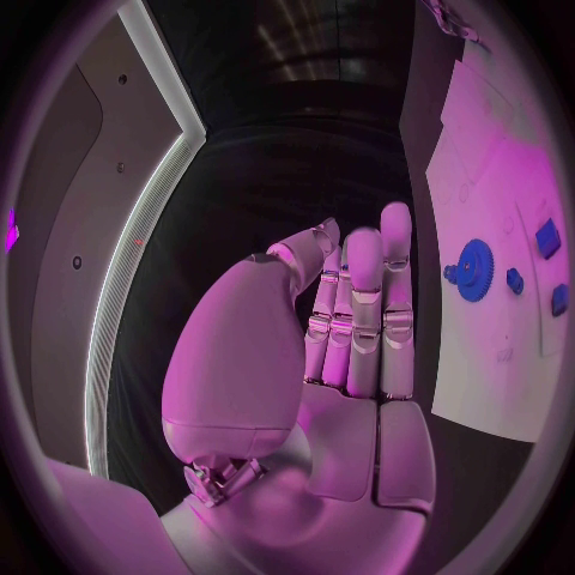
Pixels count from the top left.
1. So how far away from us is point (252,128) in this picture, in centimetres? Number only.
110.1
2. Looking at this photo, would you say point (410,162) is nearer to the camera than point (300,199)? True or false?
True.
3. Next, the distance between point (418,181) and point (146,339). (in centimetres) Number only.
134.6
